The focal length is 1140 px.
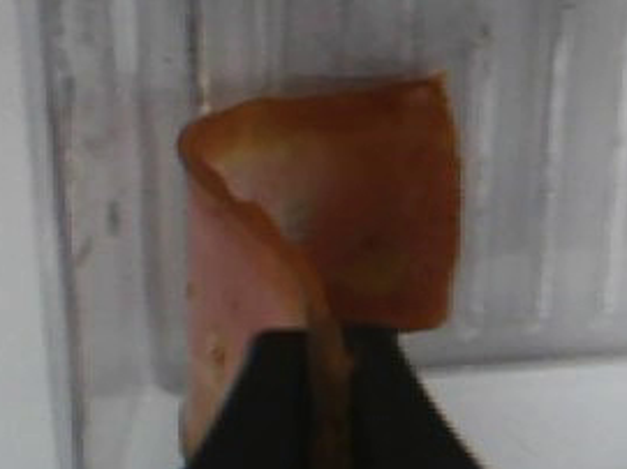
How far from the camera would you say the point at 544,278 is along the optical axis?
7.55 inches

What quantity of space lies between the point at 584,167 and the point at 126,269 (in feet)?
0.246

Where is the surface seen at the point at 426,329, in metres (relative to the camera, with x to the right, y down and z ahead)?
(0.018, 0.015, 0.187)

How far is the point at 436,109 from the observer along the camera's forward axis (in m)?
0.173

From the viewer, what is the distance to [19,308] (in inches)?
7.22

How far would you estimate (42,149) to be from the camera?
0.565ft

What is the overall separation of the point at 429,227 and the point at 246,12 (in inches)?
1.73

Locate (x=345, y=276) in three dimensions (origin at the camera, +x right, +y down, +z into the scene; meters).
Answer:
(0.005, 0.006, 0.180)

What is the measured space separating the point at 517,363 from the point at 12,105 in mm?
95

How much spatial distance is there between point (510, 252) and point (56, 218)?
7.3cm

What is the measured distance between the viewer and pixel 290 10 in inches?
6.55

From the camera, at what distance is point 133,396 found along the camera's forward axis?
193 mm

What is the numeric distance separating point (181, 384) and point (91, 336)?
0.017m

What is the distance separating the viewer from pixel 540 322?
19.6 cm

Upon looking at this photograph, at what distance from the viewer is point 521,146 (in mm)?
180

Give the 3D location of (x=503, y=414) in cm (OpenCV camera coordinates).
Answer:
(3.3, 3.1, 20.4)

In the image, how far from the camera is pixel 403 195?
17.5 centimetres
